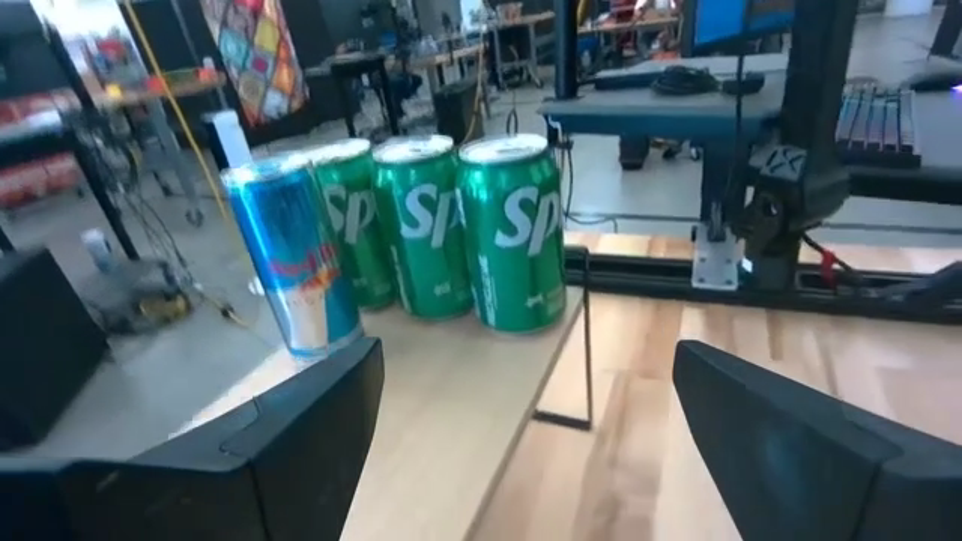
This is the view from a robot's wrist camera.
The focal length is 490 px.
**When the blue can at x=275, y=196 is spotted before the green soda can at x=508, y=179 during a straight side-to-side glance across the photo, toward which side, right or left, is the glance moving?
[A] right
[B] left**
A

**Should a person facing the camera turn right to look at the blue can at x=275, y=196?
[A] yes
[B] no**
A

